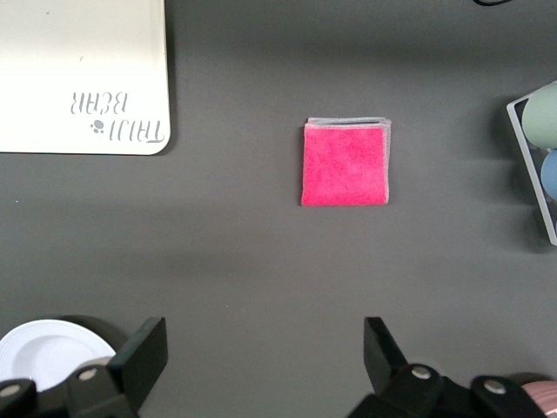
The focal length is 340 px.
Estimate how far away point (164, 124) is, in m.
0.475
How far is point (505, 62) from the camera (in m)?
0.447
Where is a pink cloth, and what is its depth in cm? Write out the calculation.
Location: (345, 150)
Edge pixels: (344, 205), (347, 119)
Apparent span = √((347 - 344)² + (205 - 119)²) = 86 px
Real span ≈ 11.8 cm
Distance = focal length · real span / apparent span = 340 · 11.8 / 86 = 46.7 cm
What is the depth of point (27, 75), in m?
0.468
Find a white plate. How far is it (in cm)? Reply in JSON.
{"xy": [43, 350], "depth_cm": 55.3}
